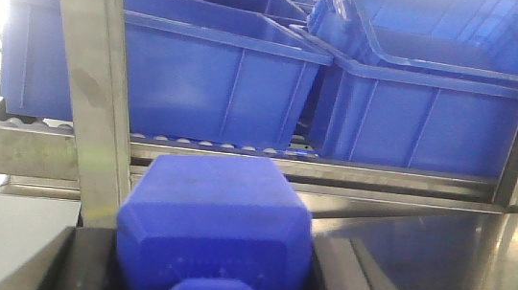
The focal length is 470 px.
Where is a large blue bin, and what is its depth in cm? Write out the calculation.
Location: (214, 229)
Edge pixels: (122, 271), (308, 271)
Size in pixels = 308 − 122 = 186 px
True size ≈ 3.9 cm
Depth = focal length × true size ÷ size in pixels = 470 × 3.9 ÷ 186 = 9.9 cm
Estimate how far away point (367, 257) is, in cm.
10.3
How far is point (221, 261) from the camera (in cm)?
9.1
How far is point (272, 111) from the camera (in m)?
0.746
